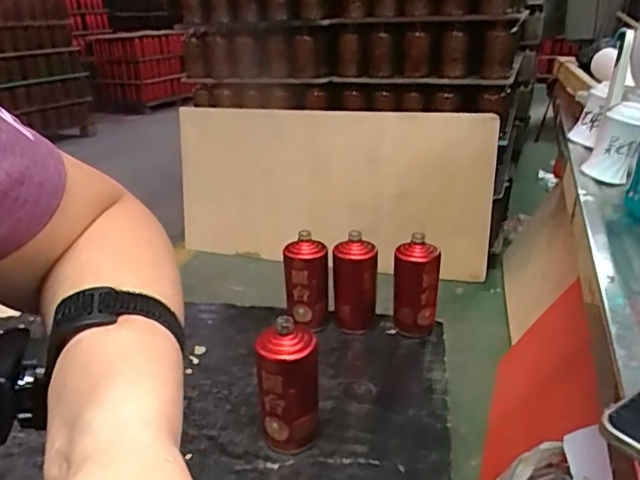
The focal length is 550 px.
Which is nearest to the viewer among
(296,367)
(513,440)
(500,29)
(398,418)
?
(296,367)

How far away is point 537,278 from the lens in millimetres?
1542

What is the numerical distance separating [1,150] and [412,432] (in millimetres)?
670

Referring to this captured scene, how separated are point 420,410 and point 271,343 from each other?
0.258 meters

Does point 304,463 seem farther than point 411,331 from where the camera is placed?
No

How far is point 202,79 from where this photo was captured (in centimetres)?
194.0

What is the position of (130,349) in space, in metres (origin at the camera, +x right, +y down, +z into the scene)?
(-0.087, 0.050, 0.254)

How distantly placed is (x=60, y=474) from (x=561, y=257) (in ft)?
4.658

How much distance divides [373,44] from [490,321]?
85.9 cm

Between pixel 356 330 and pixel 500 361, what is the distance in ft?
1.684

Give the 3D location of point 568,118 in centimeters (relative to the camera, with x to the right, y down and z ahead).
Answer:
(46.7, -22.9, 104.1)

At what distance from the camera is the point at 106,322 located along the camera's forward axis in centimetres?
26.6

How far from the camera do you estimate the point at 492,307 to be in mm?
1705

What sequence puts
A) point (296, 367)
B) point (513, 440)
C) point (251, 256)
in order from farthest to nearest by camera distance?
point (251, 256) > point (513, 440) > point (296, 367)

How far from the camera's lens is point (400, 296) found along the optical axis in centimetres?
99.4

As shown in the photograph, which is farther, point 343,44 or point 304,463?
point 343,44

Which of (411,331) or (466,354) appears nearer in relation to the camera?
(411,331)

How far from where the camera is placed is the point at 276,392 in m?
0.732

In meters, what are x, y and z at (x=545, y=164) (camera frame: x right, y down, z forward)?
(1.021, -0.340, 2.512)

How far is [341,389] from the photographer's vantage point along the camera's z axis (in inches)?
35.01

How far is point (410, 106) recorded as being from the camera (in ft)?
5.619

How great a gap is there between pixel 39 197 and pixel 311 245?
71.4 centimetres

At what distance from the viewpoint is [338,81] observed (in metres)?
1.752
